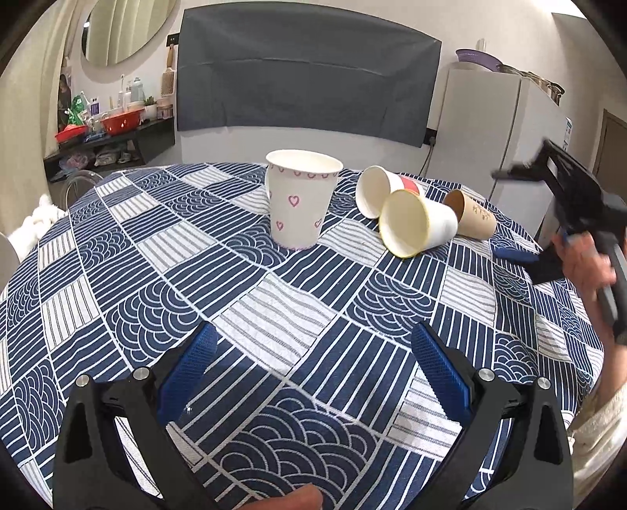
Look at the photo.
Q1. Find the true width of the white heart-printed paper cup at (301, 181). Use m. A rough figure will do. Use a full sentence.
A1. The true width of the white heart-printed paper cup at (301, 181) is 0.06 m.

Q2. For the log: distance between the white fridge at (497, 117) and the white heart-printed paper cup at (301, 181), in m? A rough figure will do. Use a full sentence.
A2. The real-world distance between the white fridge at (497, 117) and the white heart-printed paper cup at (301, 181) is approximately 0.93 m.

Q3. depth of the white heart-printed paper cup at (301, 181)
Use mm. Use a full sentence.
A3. In camera coordinates, the white heart-printed paper cup at (301, 181) has a depth of 199 mm.

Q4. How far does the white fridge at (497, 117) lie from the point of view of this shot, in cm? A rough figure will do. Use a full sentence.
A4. The estimated depth of the white fridge at (497, 117) from the camera is 59 cm.

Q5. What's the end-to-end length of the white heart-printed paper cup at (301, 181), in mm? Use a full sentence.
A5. From one end to the other, the white heart-printed paper cup at (301, 181) is roughly 105 mm.

